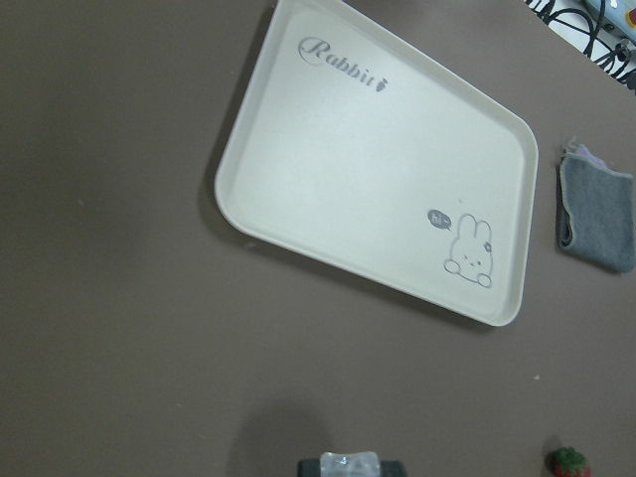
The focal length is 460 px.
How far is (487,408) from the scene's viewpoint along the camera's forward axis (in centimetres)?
41.1

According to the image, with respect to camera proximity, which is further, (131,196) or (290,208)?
(290,208)

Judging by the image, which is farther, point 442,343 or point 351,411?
point 442,343

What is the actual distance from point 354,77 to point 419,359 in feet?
0.81

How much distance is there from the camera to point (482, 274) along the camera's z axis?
1.416 ft

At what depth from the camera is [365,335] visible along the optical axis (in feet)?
1.19

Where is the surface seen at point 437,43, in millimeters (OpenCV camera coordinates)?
(117, -195, 456)

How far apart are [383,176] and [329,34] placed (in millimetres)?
128

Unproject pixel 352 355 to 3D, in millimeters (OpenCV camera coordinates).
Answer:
(26, 87, 354)

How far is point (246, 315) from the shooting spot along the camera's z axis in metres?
0.32

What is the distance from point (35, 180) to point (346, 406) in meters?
0.26

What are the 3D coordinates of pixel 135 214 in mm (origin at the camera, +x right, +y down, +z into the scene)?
(-117, -17, 296)

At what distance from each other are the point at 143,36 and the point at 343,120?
16.1cm

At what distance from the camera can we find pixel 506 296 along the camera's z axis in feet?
1.44

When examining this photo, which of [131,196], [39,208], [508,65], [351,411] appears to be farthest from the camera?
[508,65]

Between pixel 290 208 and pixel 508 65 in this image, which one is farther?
pixel 508 65

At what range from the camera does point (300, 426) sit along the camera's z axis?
326 millimetres

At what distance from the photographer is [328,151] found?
0.37 meters

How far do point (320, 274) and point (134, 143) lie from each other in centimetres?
15.9

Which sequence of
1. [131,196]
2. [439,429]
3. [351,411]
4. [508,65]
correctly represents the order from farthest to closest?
[508,65]
[439,429]
[351,411]
[131,196]

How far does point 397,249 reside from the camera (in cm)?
39.0

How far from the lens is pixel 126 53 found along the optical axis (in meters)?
0.31

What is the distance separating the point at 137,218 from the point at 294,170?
12.0 centimetres
